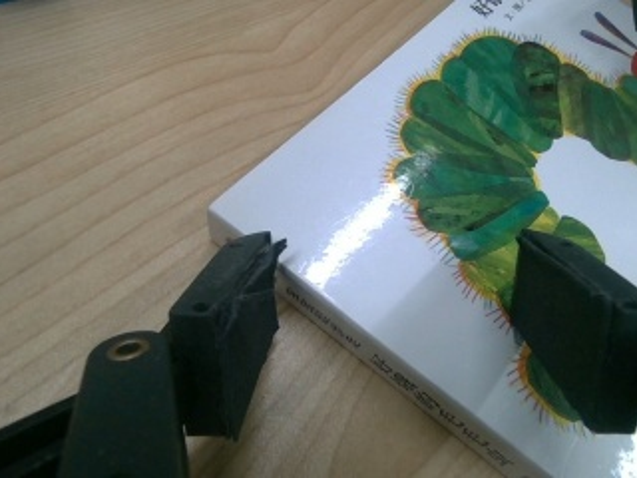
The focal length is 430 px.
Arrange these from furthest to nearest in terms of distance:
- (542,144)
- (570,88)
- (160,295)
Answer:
(570,88)
(542,144)
(160,295)

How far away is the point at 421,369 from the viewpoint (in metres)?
0.085

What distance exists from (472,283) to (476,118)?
66 mm

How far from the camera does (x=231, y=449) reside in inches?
3.83

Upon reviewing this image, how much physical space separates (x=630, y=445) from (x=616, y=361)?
3.6 cm

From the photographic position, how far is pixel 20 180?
124 millimetres

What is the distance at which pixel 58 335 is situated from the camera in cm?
10.5

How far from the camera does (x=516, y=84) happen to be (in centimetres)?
15.5

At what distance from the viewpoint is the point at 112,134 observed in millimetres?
137

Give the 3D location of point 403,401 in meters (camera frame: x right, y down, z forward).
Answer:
(0.021, 0.041, 0.108)

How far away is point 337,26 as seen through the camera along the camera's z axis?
18.5 cm

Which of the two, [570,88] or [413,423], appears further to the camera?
[570,88]

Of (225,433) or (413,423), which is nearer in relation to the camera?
(225,433)

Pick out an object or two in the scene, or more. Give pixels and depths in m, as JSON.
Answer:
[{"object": "book", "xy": [486, 150], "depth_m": 0.127}]

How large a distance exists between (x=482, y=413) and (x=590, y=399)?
0.069ft

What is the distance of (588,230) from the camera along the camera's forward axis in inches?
4.56

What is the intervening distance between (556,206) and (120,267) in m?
0.120

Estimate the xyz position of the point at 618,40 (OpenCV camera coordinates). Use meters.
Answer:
(0.130, -0.086, 0.177)
